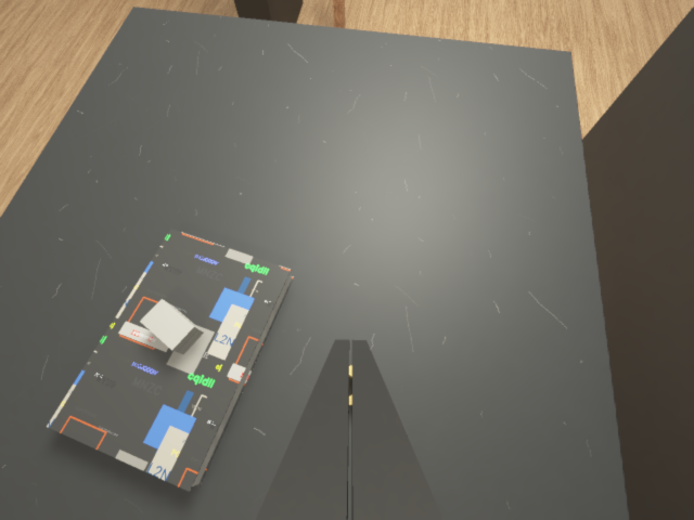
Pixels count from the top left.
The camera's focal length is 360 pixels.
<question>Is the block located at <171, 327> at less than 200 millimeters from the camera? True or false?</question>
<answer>False</answer>
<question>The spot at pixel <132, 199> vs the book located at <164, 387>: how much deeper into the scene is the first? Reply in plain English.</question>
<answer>Looks like 103 millimeters.</answer>
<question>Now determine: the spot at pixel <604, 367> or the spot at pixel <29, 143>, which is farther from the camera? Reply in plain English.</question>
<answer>The spot at pixel <29, 143>, it's more distant.</answer>
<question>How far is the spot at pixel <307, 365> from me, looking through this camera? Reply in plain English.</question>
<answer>It's roughly 340 millimeters from the lens.</answer>
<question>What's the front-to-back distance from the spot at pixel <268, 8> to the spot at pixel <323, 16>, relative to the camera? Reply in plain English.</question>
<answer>379 millimeters, approximately.</answer>
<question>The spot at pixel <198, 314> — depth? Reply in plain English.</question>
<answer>Maybe 337 millimeters.</answer>
